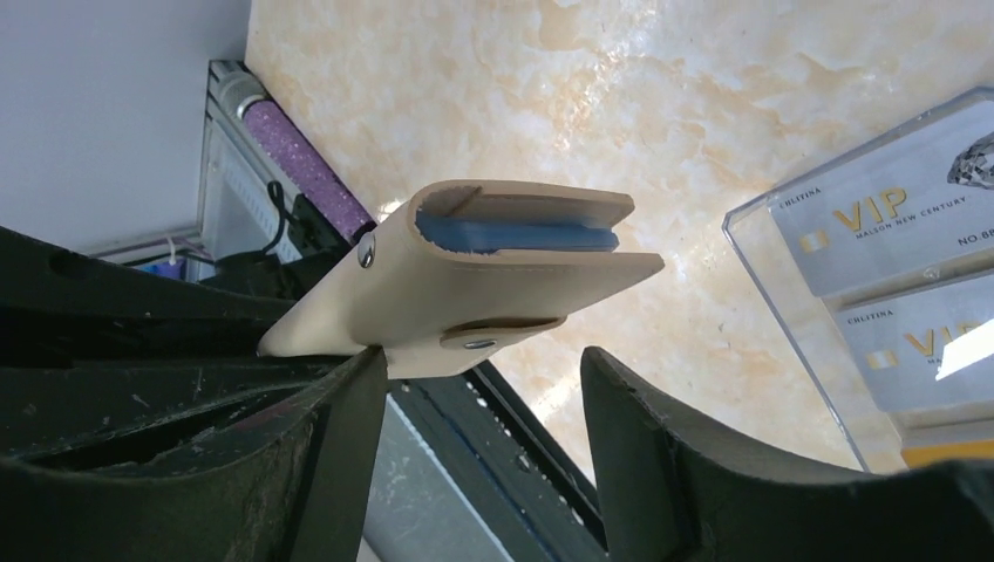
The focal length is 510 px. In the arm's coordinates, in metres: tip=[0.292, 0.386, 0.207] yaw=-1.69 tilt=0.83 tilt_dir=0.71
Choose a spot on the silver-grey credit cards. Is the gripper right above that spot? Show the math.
Silver-grey credit cards: at (903, 217)
Where the gripper would land: (483, 354)
Gap right in the picture ≈ 0.090 m
Gap up in the picture ≈ 0.026 m
Picture right, in the arm's axes = (cos(yaw), sin(yaw)) = (cos(-1.69), sin(-1.69)) = (-0.119, -0.993)
Picture up, in the arm's axes = (-sin(yaw), cos(yaw)) = (0.993, -0.119)
Move = gap right · picture right + gap up · picture up = 0.090 · (-0.119, -0.993) + 0.026 · (0.993, -0.119) = (0.015, -0.092) m
Goal = tip + move = (0.292, 0.386) + (0.015, -0.092) = (0.307, 0.294) m
Distance to move = √(0.015² + (-0.092)²) = 0.093 m
Lined up (within 0.02 m)? 0.093 ≥ 0.02, so no
